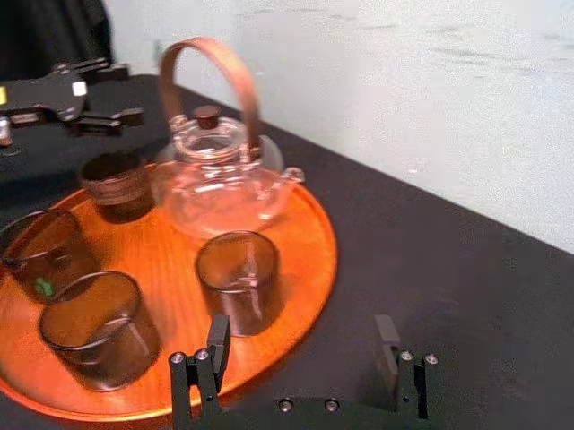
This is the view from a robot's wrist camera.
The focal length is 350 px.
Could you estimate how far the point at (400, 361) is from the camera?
14.9 cm

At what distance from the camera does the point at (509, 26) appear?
31.0 cm

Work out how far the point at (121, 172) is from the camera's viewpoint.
42.1 cm

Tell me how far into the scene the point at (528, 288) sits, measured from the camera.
31.8 cm

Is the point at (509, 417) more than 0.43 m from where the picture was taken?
no

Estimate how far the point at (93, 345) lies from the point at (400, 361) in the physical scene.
18.3 cm

